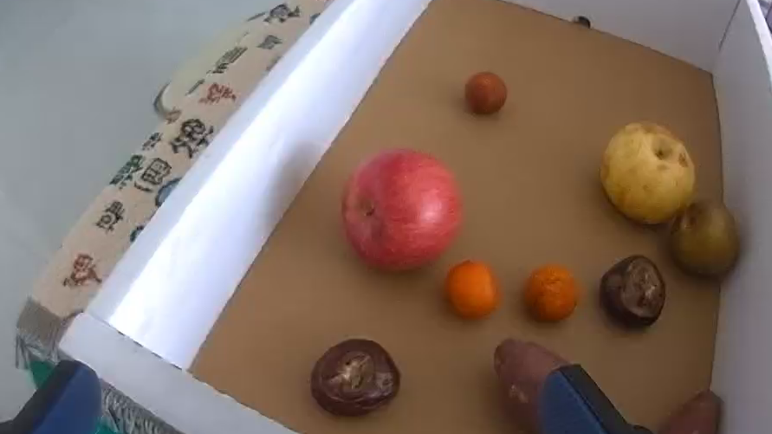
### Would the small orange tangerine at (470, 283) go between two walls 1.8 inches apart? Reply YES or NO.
YES

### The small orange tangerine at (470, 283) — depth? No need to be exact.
Approximately 11 inches

